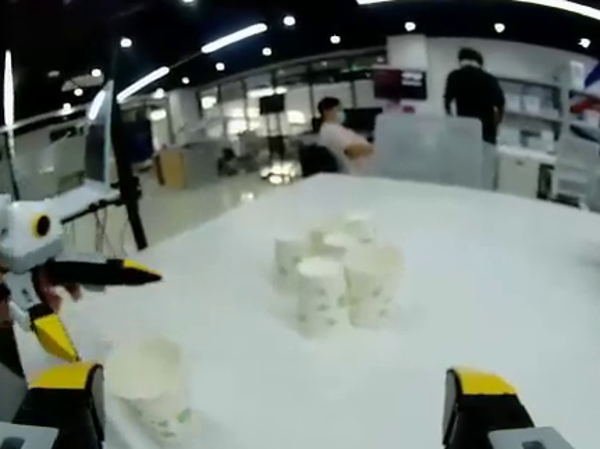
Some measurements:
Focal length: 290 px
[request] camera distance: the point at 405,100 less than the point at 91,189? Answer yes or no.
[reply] no
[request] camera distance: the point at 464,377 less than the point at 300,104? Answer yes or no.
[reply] yes
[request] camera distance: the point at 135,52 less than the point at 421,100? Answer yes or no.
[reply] no
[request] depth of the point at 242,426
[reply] 0.22 m
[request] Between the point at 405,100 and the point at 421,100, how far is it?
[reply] 0.17 m
